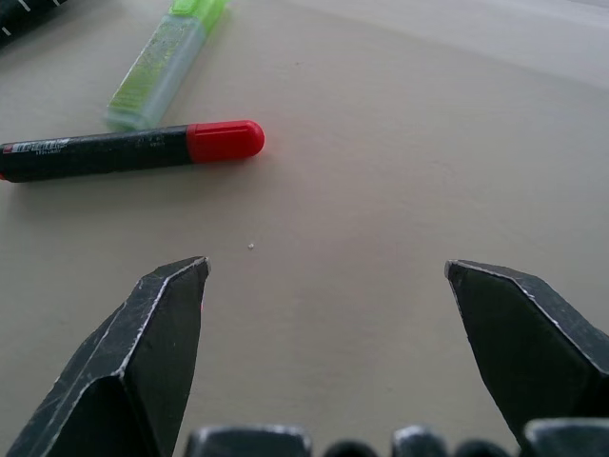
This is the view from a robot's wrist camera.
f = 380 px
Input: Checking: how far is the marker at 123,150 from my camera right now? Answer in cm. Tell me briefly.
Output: Approximately 17.9 centimeters.
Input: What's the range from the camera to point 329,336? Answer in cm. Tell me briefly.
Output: 14.0 centimeters, roughly.
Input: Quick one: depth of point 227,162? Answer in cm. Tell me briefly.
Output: I'd say 18.7 centimeters.
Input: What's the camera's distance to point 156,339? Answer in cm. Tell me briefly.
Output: I'd say 6.5 centimeters.
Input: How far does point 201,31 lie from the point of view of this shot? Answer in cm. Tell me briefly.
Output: 22.3 centimeters, roughly.
